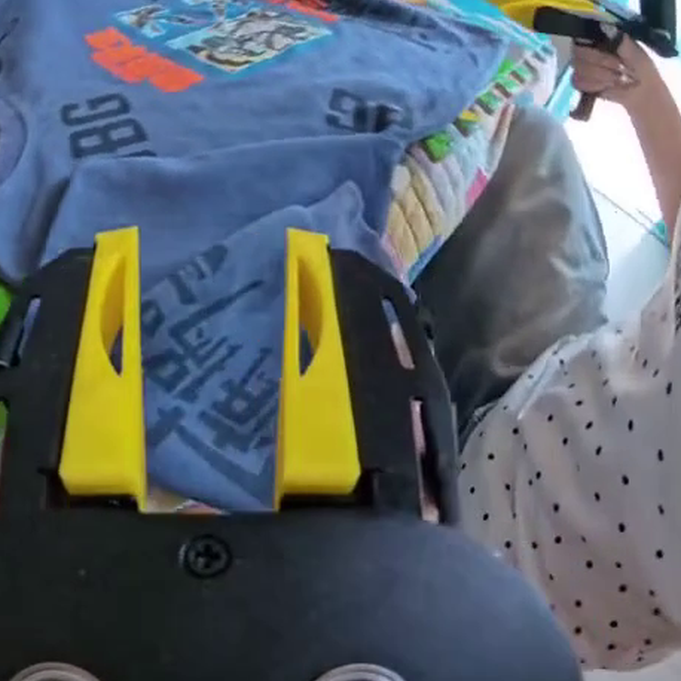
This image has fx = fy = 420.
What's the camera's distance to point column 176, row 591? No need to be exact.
49 mm.

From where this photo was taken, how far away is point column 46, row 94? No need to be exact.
305 mm.

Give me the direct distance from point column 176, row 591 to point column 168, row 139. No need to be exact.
363 mm.

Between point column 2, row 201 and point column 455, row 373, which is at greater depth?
Point column 455, row 373.

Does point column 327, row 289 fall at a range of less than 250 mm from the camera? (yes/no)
Yes.

